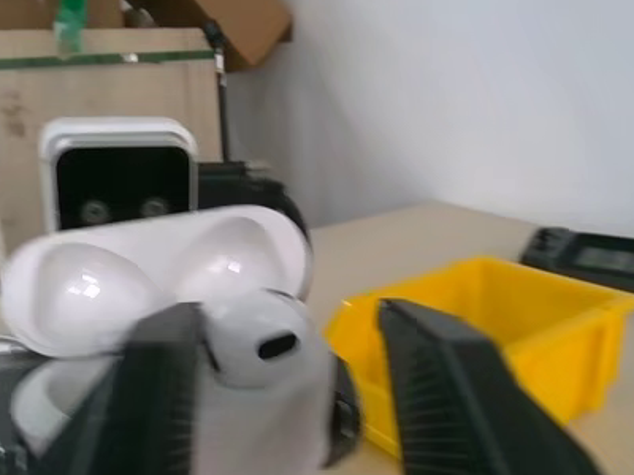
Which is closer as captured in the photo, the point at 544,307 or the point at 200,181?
the point at 200,181

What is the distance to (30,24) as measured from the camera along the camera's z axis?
0.996m

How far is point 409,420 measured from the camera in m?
0.086

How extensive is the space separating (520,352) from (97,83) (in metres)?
0.916

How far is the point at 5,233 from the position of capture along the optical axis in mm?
1007

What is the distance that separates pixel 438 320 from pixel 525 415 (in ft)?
0.076

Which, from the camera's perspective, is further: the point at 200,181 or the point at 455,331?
the point at 200,181

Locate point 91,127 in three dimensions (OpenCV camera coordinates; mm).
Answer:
(-69, -34, 187)

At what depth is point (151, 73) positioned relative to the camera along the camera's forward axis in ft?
3.615

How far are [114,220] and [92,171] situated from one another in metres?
0.016

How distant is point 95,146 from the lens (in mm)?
182

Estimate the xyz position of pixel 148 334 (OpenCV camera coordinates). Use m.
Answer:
(-0.022, 0.013, 0.080)

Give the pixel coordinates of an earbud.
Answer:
(257, 345)

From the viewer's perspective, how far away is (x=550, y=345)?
1.170ft

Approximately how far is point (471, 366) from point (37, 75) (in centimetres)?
106.3

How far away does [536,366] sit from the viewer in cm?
35.4

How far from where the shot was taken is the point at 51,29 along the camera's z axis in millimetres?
1015

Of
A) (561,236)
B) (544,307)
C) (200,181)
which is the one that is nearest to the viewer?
(200,181)
